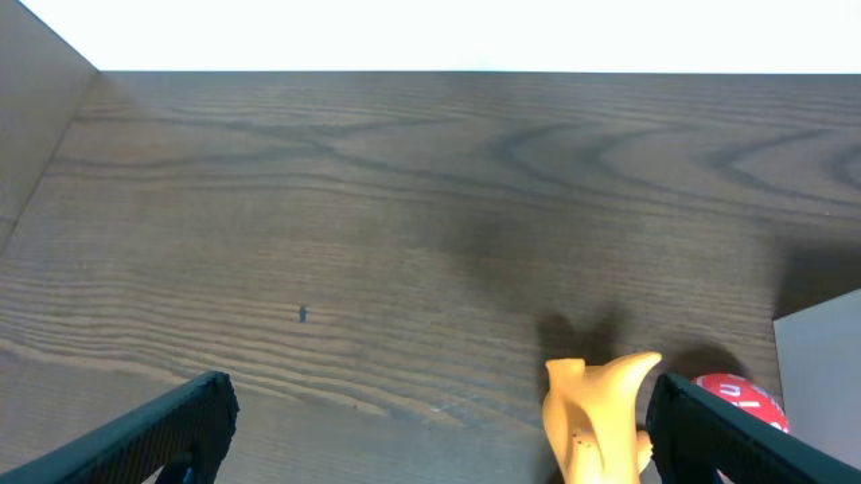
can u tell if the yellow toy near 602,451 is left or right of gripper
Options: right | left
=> right
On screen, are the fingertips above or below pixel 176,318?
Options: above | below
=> below
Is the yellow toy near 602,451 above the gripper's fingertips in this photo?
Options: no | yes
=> no
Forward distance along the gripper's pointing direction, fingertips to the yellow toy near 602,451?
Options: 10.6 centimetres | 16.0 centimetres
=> 10.6 centimetres
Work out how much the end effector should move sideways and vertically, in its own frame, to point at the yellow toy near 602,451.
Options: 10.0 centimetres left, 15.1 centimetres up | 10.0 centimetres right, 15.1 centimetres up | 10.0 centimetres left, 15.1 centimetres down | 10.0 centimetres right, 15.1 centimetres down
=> 10.0 centimetres right, 15.1 centimetres down
